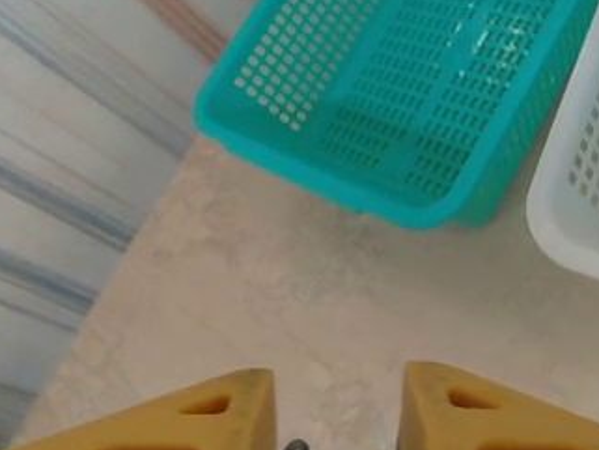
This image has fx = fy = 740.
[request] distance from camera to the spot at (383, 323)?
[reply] The z-distance from the camera to the spot at (383, 323) is 21.3 inches.
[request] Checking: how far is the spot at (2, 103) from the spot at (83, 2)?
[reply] Taking depth into account, the spot at (2, 103) and the spot at (83, 2) are 4.6 inches apart.
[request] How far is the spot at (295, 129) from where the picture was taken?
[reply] The spot at (295, 129) sits 25.0 inches from the camera.
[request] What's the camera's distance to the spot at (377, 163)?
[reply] Looking through the camera, the spot at (377, 163) is about 23.3 inches away.
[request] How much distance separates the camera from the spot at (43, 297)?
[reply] The spot at (43, 297) lies at roughly 29.6 inches from the camera.
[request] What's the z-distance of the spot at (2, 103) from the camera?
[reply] The photo places the spot at (2, 103) at a depth of 25.9 inches.
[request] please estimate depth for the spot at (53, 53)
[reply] The camera depth at the spot at (53, 53) is 26.5 inches.
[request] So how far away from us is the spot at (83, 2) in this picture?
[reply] Along the camera's viewing axis, the spot at (83, 2) is 26.6 inches out.
